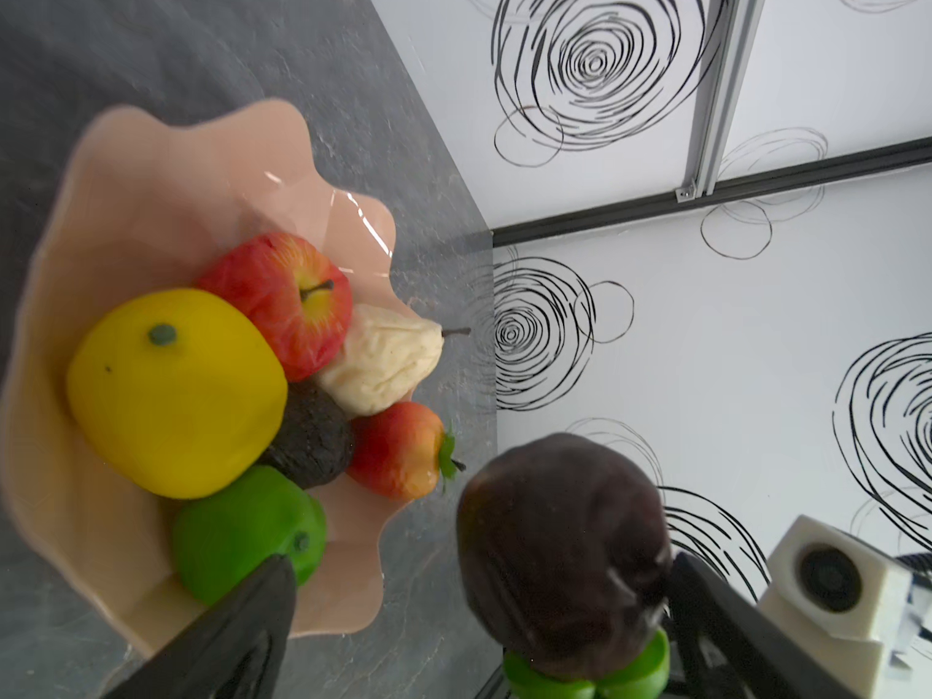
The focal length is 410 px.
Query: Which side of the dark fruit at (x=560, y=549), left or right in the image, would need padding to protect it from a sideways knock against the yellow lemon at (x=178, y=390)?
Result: Left
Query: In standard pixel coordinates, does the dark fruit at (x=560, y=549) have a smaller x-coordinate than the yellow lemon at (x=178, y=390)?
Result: No
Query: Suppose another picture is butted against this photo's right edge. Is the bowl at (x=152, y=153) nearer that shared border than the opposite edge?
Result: No
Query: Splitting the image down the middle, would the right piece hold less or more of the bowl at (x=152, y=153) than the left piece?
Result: Less
